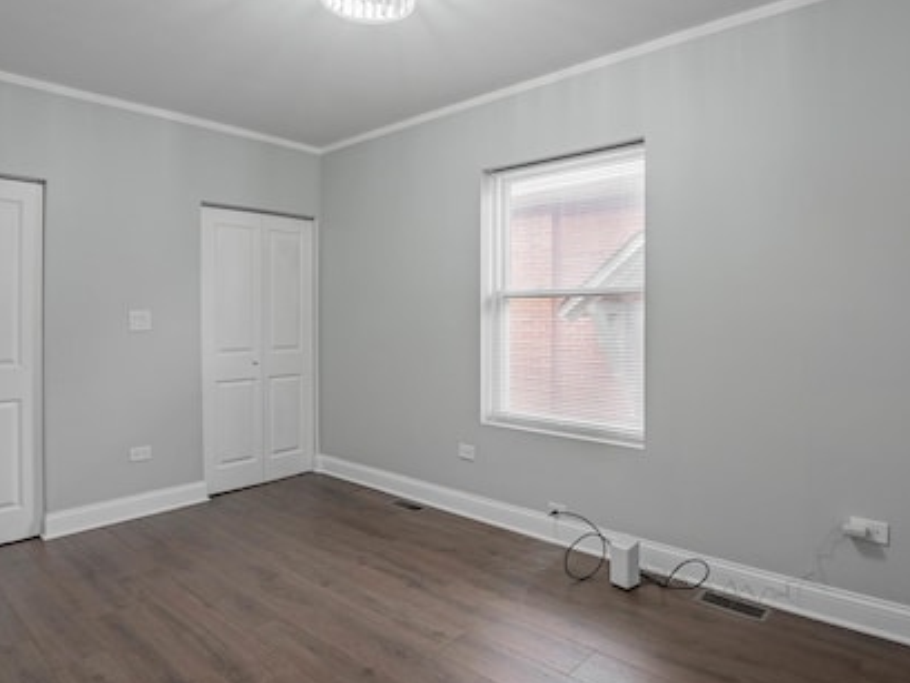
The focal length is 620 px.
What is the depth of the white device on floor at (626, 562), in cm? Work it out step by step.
Endpoints: (625, 543), (626, 591)
Physical size ≈ 23.1 cm
Size in pixels = sqrt((626 - 625)^2 + (591 - 543)^2) = 48 px
Distance = focal length * physical size / size in pixels = 620 * 23.1 / 48 = 298.4 cm
